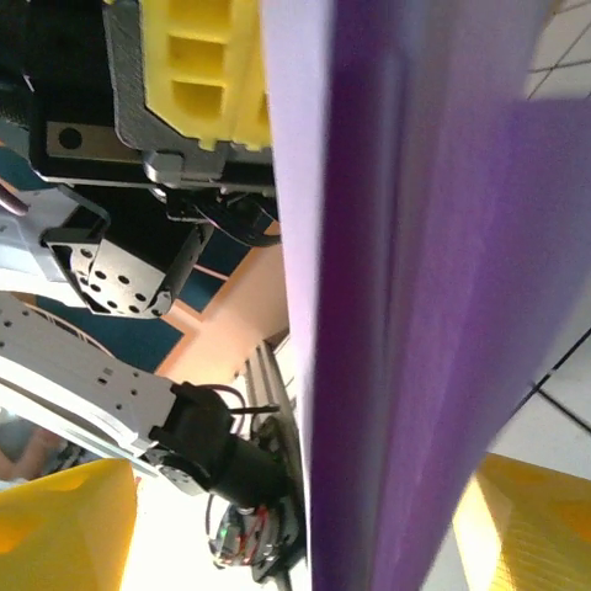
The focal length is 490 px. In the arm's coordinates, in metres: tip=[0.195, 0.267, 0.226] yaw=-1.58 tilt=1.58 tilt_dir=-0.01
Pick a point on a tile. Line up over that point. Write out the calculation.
Tile: at (541, 436)
Where the gripper would land: right of the picture
Error right in the picture ≈ 0.002 m
Error up in the picture ≈ 0.167 m
Picture right, in the arm's axes = (cos(yaw), sin(yaw)) = (cos(-1.58), sin(-1.58)) = (-0.009, -1.000)
Picture up, in the arm's axes = (-sin(yaw), cos(yaw)) = (1.000, -0.009)
Move = error right × picture right + error up × picture up = 0.002 × (-0.009, -1.000) + 0.167 × (1.000, -0.009) = (0.167, -0.004) m
Target = tip + move = (0.195, 0.267) + (0.167, -0.004) = (0.362, 0.263) m
Distance to move = √(0.167² + (-0.004)²) = 0.167 m
Already lined up (within 0.02 m)? 0.167 ≥ 0.02, so no
